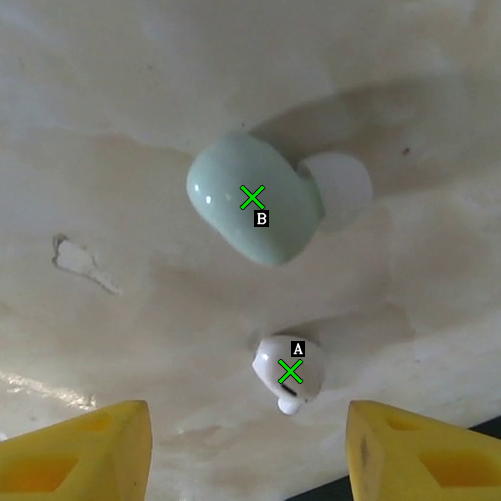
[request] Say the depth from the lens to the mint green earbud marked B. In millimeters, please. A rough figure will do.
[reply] Roughly 62mm.
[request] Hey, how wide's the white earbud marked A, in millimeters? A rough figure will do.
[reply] About 16mm.
